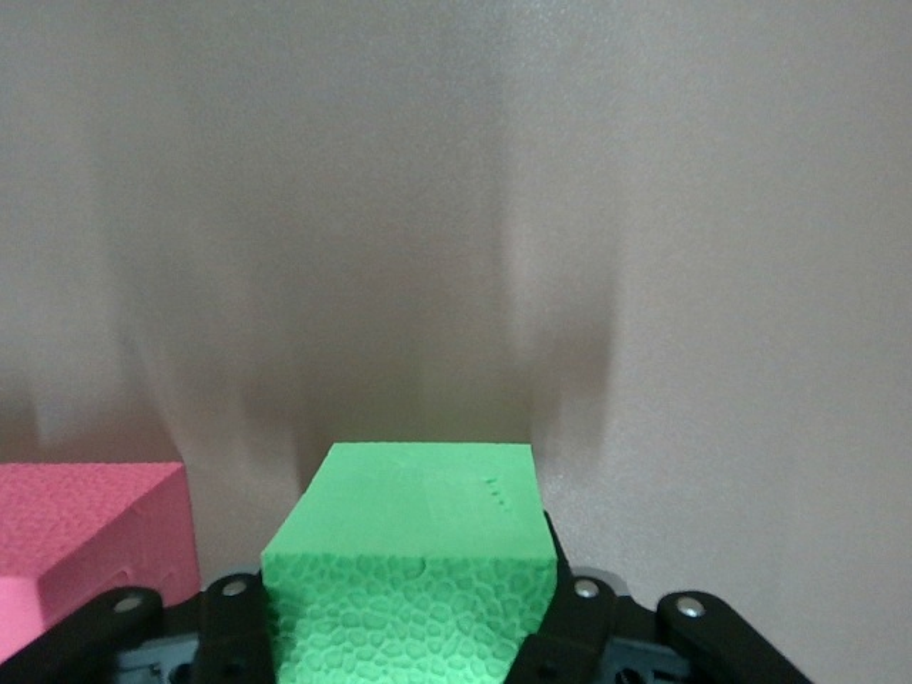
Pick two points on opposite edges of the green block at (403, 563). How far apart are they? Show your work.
Actual span ≈ 5.6 cm
Edges: (262, 563), (555, 563)
Apparent span = 555 - 262 = 293 px
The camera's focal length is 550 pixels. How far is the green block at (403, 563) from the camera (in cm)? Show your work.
Distance = focal length · actual span / apparent span = 550 · 5.6 / 293 = 10.5 cm
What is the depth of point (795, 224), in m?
0.15
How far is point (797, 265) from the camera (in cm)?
15.3
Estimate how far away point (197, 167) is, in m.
0.15
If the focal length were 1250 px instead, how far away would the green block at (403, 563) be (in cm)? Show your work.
Distance = focal length · actual span / apparent span = 1250 · 5.6 / 293 = 23.9 cm
